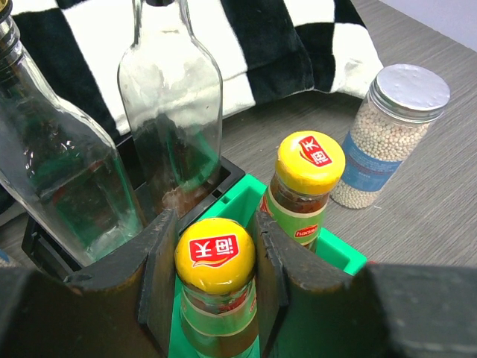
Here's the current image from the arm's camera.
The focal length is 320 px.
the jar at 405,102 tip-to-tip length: 15.3cm
